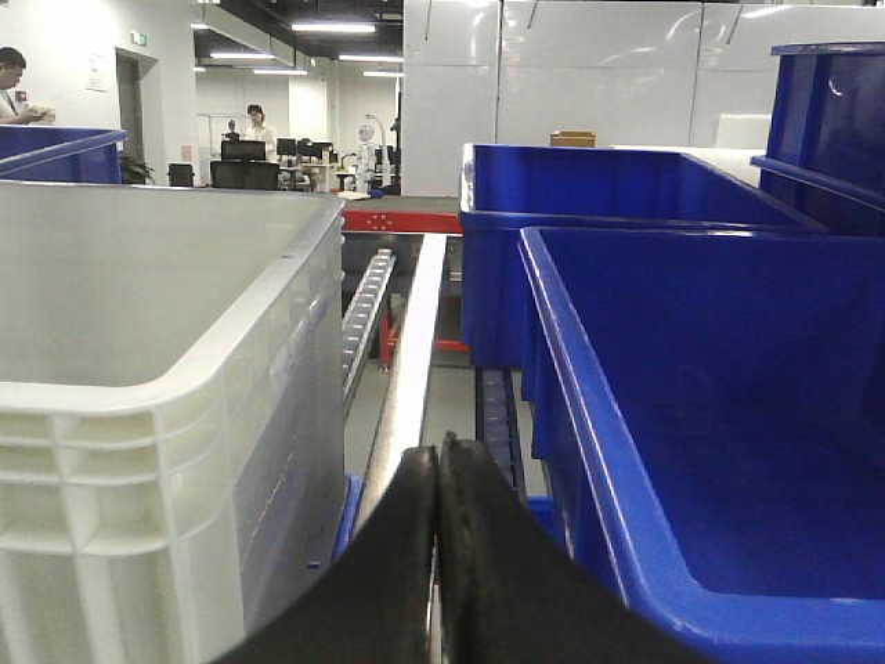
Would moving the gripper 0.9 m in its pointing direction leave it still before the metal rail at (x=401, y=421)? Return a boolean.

False

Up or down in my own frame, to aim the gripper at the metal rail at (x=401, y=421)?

down

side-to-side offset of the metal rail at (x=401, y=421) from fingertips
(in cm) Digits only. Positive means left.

2.8

